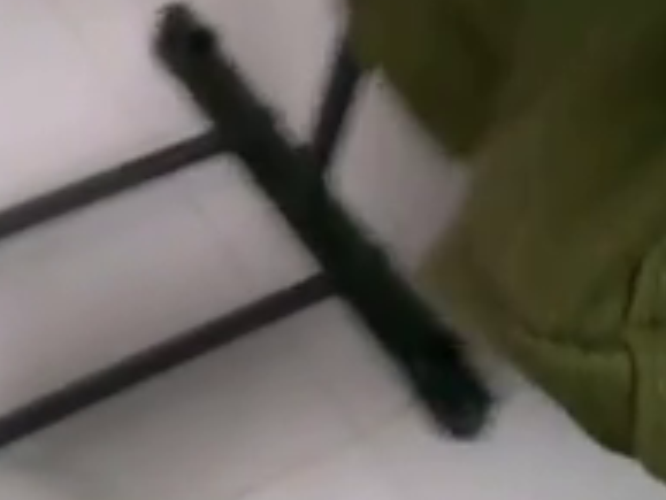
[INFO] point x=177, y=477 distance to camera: 679 millimeters
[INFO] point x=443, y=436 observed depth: 742 millimeters
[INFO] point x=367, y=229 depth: 780 millimeters
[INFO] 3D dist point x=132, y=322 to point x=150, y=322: 12 millimeters
